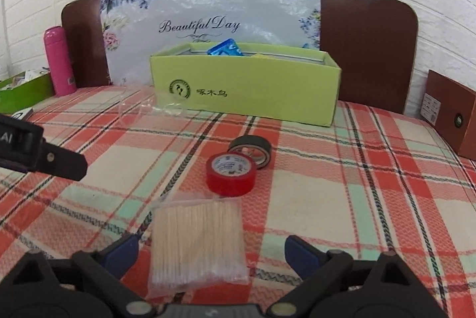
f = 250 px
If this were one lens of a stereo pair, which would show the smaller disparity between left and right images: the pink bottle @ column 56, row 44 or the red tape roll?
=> the pink bottle
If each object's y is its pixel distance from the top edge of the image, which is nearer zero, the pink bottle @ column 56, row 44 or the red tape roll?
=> the pink bottle
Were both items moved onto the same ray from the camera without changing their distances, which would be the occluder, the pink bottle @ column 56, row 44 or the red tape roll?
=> the red tape roll
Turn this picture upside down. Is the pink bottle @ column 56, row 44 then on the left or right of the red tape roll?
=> right
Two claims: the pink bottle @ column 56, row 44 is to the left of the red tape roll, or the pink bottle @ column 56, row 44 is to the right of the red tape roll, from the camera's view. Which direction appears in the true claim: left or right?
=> left
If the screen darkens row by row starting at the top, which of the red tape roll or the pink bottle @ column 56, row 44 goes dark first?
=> the pink bottle
